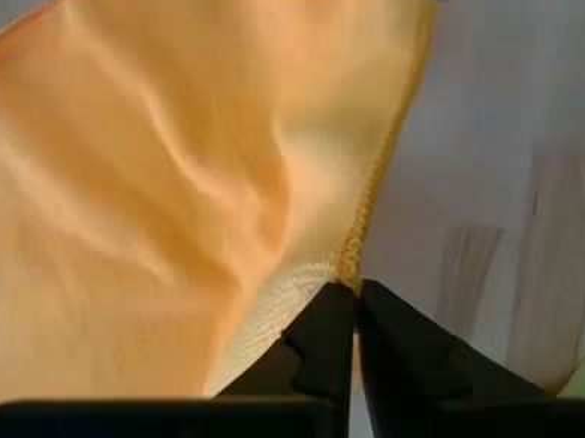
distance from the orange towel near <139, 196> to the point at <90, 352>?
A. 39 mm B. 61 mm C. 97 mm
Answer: C
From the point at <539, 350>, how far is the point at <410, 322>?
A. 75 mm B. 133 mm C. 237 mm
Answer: C
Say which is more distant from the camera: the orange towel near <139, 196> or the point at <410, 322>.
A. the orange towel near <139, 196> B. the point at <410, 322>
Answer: A
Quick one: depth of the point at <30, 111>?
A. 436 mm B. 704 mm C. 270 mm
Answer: C
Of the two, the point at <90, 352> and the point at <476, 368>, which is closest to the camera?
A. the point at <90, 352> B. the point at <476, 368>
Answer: B
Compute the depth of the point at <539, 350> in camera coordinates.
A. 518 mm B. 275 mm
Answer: B
